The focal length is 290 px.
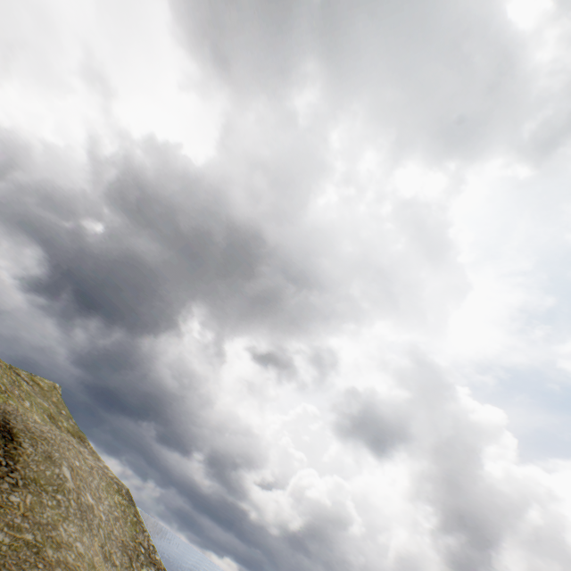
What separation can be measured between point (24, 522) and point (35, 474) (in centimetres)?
635

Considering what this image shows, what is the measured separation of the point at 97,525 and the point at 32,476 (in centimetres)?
954

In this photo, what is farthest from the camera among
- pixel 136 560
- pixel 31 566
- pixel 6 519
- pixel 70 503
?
pixel 136 560

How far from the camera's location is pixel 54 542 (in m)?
20.8

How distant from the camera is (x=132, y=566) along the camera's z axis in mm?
31781

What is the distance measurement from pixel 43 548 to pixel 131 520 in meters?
23.7

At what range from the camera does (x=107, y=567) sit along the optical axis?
89.1ft

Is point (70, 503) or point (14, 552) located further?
point (70, 503)

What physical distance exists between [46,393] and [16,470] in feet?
121

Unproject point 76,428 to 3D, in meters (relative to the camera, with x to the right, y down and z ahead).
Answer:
(-37.33, 25.55, 50.94)

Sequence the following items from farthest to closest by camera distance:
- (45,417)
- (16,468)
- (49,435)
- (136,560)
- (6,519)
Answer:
(45,417) > (136,560) > (49,435) > (16,468) > (6,519)

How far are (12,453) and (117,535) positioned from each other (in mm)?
16455

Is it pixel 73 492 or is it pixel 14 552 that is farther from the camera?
pixel 73 492

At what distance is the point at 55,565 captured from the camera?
19.1 metres

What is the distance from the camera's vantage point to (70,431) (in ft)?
155

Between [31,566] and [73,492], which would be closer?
[31,566]

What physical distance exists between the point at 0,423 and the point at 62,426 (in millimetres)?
22583

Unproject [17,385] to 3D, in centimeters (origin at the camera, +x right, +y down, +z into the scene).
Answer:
(-3815, 1428, 4062)

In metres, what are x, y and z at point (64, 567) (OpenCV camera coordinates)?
(-15.21, 19.46, 19.67)

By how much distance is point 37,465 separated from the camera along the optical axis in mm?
25906

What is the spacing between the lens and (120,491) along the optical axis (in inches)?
1629

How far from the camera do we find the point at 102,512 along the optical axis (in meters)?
32.2

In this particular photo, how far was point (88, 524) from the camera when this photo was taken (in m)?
27.2
